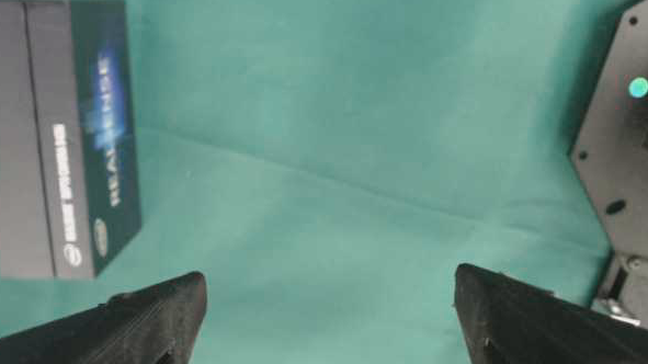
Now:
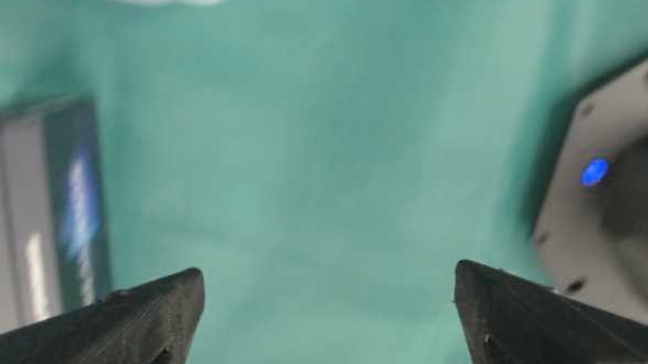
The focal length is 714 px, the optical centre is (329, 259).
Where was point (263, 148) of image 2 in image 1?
[295, 54]
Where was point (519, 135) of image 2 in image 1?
[561, 48]
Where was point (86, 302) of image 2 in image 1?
[110, 203]
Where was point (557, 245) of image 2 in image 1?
[596, 163]
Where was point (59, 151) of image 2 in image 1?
[87, 39]
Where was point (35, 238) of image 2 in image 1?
[61, 125]
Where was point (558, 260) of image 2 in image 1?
[597, 179]
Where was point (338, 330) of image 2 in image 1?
[365, 249]
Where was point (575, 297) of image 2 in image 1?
[612, 219]
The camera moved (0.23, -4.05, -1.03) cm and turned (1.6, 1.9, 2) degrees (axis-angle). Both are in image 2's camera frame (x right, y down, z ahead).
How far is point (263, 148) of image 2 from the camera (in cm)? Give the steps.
In image 1: (295, 54)
Lens distortion: small
Without the rotation = (295, 54) rotated by (-1.6, -1.9, -2) degrees = (265, 77)
Shift in y = 77 - 148 = -71 px
Pixels from centre = 77 - 259 = -182 px
Depth = (focal length · move down - pixels from centre · move ahead) / shift = (714 · (-4.05) - (-182) · (-1.03)) / (-71) = (-2891.7 - 187.46) / (-71) = -3079.16 / (-71) = 43.4 cm
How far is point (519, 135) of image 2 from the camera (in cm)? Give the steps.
In image 1: (561, 48)
Lens distortion: small
Without the rotation = (561, 48) rotated by (-1.6, -1.9, -2) degrees = (526, 64)
Shift in y = 64 - 135 = -71 px
Pixels from centre = 64 - 259 = -195 px
Depth = (focal length · move down - pixels from centre · move ahead) / shift = (714 · (-4.05) - (-195) · (-1.03)) / (-71) = (-2891.7 - 200.85) / (-71) = -3092.55 / (-71) = 43.6 cm
